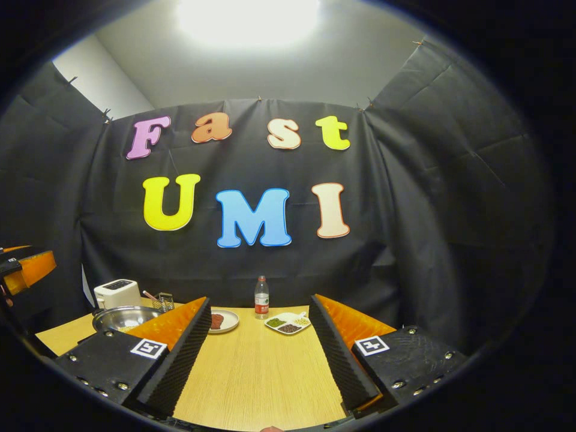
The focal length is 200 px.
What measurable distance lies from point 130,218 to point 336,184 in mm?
1104

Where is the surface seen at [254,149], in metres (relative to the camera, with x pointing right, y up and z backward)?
(-0.168, 0.402, -0.946)

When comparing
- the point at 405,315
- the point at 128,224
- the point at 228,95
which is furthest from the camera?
the point at 228,95

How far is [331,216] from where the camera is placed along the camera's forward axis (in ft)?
3.024

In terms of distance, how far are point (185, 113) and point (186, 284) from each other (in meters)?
1.169

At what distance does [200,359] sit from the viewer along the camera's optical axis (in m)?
0.370

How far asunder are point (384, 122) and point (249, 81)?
1.733 meters

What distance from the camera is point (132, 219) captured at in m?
0.761

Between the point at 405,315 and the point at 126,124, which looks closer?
the point at 405,315

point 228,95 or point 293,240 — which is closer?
point 293,240

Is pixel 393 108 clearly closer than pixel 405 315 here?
No

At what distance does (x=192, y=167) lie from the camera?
0.881 metres

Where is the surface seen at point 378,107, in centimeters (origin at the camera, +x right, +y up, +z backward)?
(60.0, 76.1, -92.2)

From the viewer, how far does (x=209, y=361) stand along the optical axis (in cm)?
36.7

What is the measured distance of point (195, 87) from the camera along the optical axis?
163.7 centimetres

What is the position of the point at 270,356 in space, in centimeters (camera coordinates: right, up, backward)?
(-3.1, -47.6, -43.1)

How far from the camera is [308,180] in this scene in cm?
94.5

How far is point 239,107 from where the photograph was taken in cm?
101.3

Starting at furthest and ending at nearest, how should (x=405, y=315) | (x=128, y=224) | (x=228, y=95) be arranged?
(x=228, y=95)
(x=128, y=224)
(x=405, y=315)

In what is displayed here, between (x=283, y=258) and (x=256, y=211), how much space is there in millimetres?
279

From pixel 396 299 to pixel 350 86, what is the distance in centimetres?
240.7

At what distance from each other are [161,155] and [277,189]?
69.6cm

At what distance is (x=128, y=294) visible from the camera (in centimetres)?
49.9
